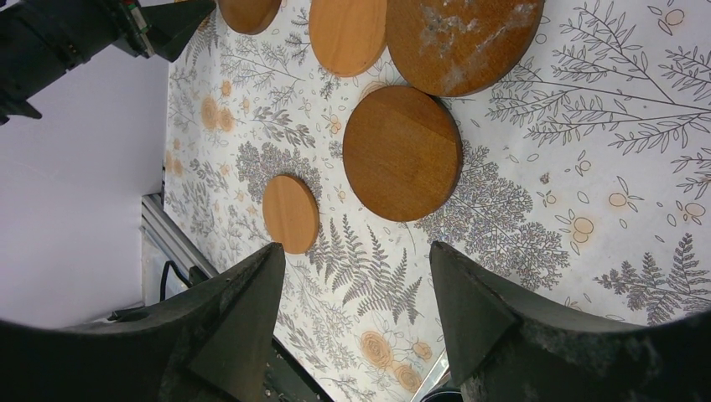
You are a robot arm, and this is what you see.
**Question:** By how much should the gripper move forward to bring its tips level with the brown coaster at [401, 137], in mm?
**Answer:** Approximately 141 mm

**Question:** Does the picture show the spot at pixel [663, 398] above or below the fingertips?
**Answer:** Below

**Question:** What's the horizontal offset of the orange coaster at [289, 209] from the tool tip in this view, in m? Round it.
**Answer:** Left: 0.08 m

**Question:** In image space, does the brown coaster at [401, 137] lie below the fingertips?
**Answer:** No

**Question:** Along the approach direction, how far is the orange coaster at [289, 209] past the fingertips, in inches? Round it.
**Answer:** Approximately 7 in

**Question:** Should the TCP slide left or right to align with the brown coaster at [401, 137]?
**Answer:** Right

